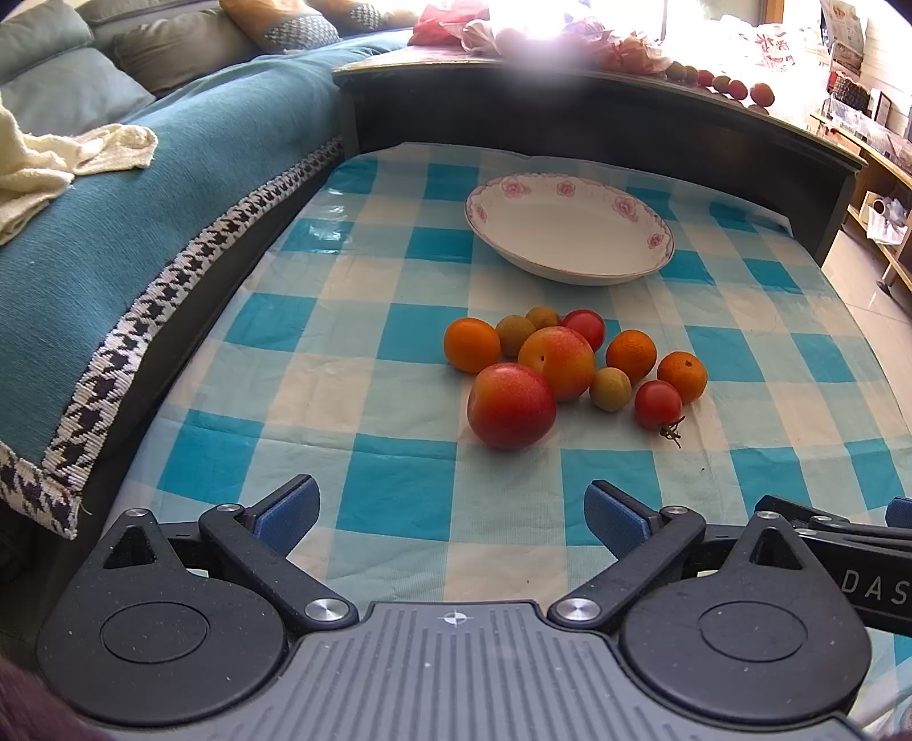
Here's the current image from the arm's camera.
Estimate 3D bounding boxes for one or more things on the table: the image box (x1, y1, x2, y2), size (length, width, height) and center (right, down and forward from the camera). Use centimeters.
red apple: [467, 363, 556, 450], [4.4, 3.2, 3.9], [2.8, 2.4, 21.8] cm
small green fruit: [589, 367, 632, 412], [2.3, 2.0, 1.9], [9.1, 1.4, 24.0] cm
small orange fruit: [657, 351, 707, 404], [3.3, 2.4, 2.2], [14.3, 0.5, 24.5] cm
small orange fruit: [605, 329, 657, 385], [3.0, 2.5, 2.5], [11.0, -0.7, 25.4] cm

